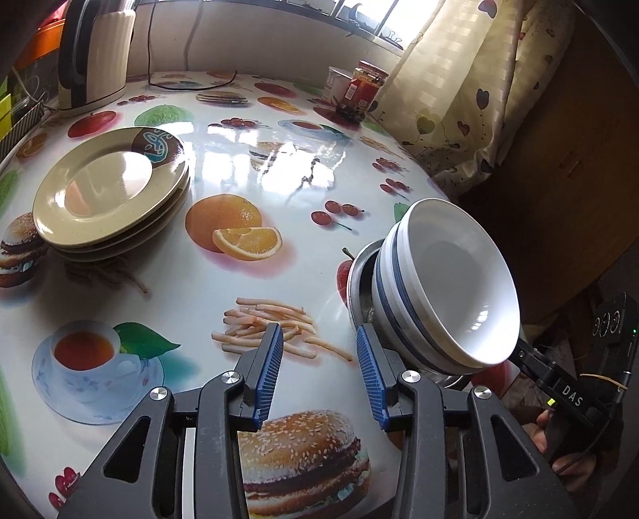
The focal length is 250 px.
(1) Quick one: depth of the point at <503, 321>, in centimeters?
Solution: 13.2 centimeters
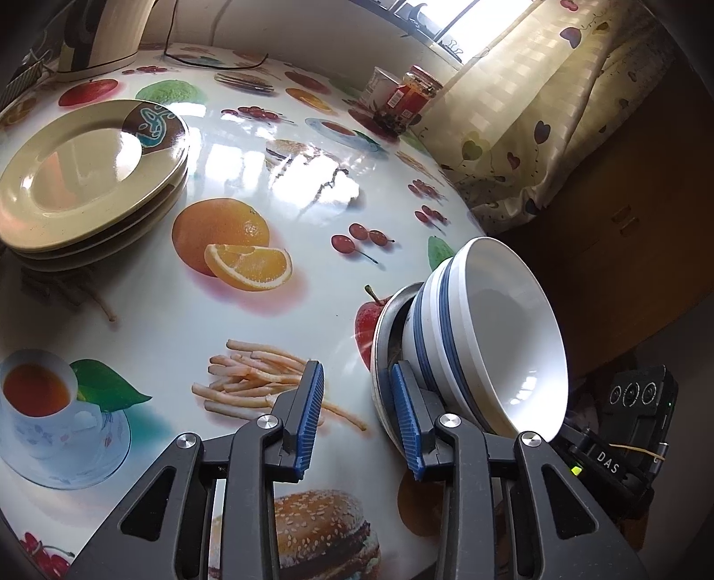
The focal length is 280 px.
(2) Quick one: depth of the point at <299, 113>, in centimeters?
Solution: 28.5 centimeters
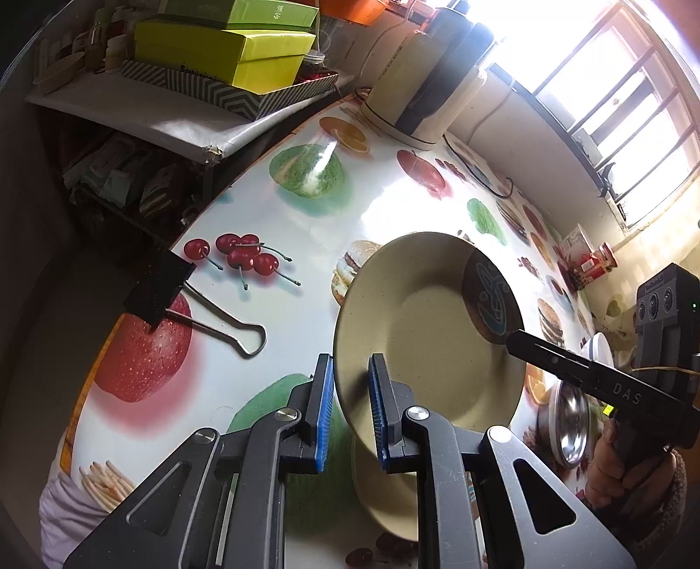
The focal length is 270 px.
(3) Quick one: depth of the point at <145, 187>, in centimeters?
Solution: 39.6 centimeters
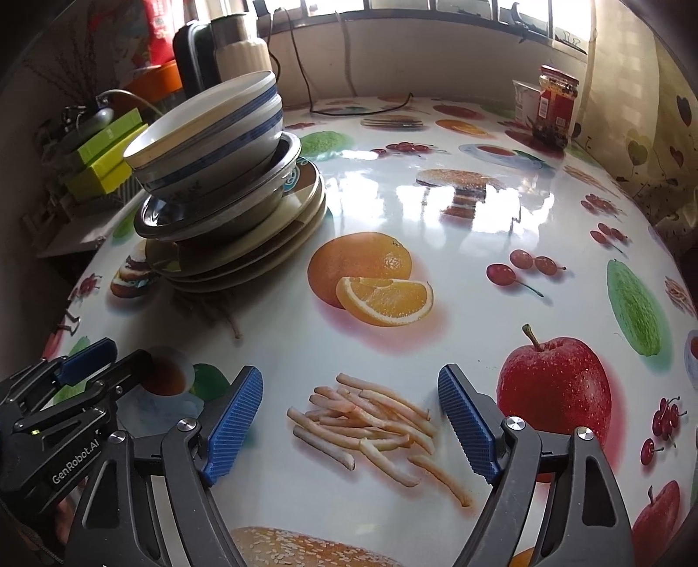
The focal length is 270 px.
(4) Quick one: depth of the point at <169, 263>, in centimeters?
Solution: 14.6 centimeters
